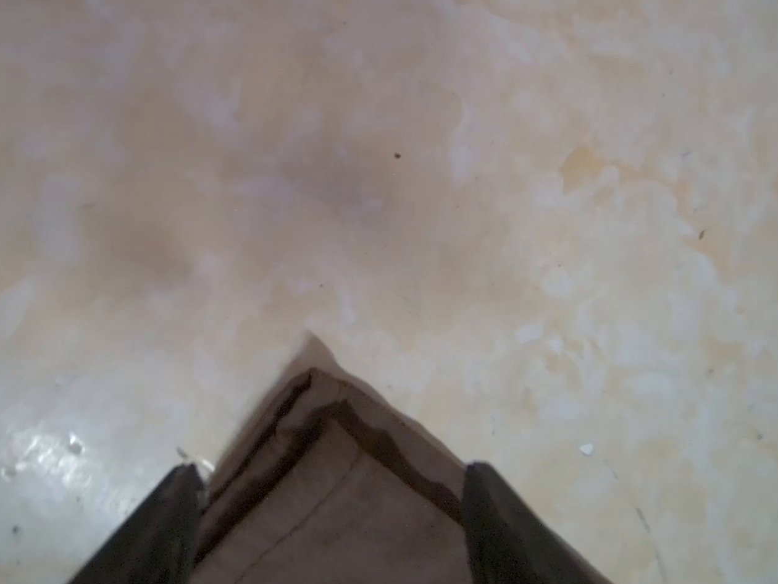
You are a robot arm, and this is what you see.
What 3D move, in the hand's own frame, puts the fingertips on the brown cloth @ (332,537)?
right 1 millimeter, down 68 millimeters, forward 29 millimeters
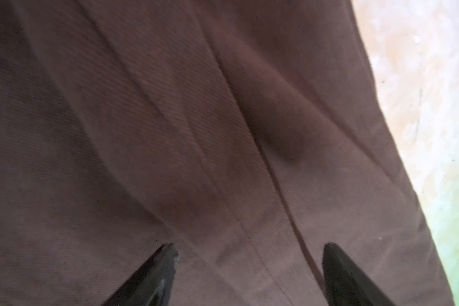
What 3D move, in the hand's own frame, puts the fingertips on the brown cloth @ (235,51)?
left 6 millimeters, up 78 millimeters, forward 45 millimeters
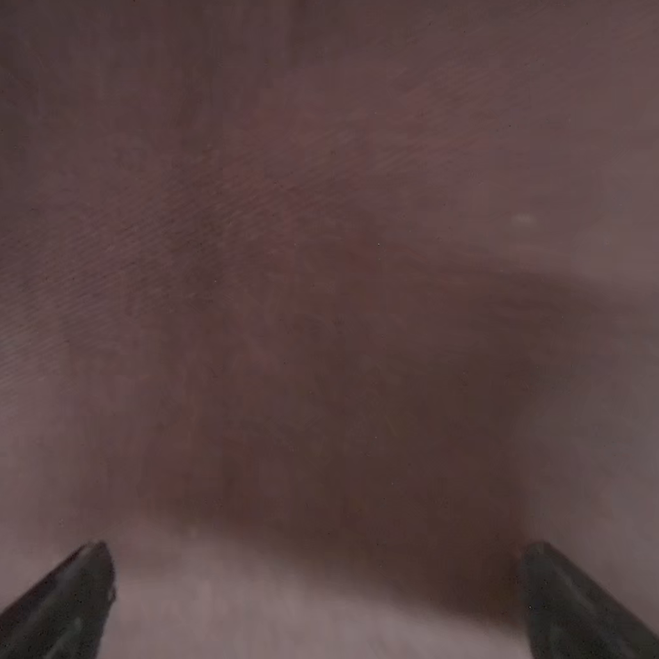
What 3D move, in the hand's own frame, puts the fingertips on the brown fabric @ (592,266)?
right 56 millimeters, up 59 millimeters, forward 19 millimeters
